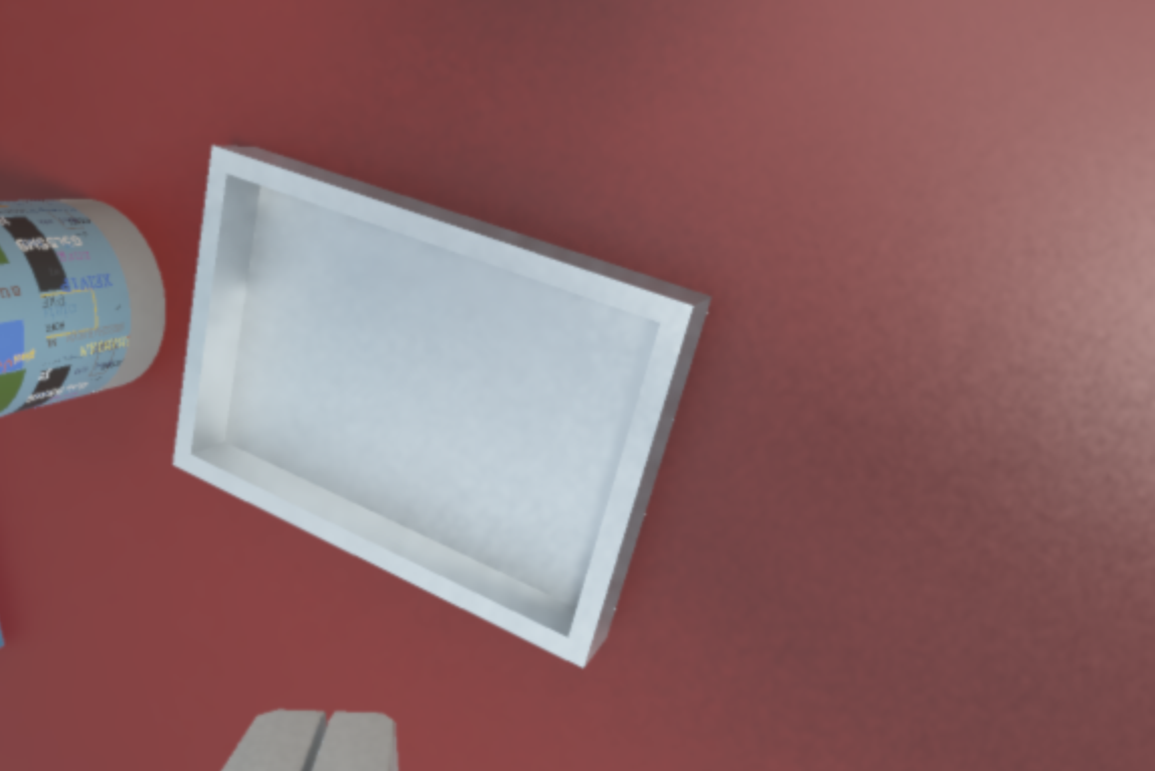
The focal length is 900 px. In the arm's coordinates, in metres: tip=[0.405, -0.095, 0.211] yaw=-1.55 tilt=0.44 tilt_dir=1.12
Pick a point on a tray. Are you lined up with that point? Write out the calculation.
Tray: at (431, 391)
Going straight down, the gripper lands at: (734, 370)
Error right in the image ≈ -0.091 m
Error up in the image ≈ -0.016 m
Image right, in the arm's axes = (cos(yaw), sin(yaw)) = (cos(-1.55), sin(-1.55)) = (0.021, -1.000)
Image up, in the arm's axes = (-sin(yaw), cos(yaw)) = (1.000, 0.021)
Move = error right × image right + error up × image up = -0.091 × (0.021, -1.000) + (-0.016) × (1.000, 0.021) = (-0.018, 0.091) m
New position = tip + move = (0.405, -0.095) + (-0.018, 0.091) = (0.387, -0.004) m
Distance to move = √((-0.018)² + 0.091²) = 0.093 m
Lined up (within 0.02 m)? 0.093 ≥ 0.02, so no
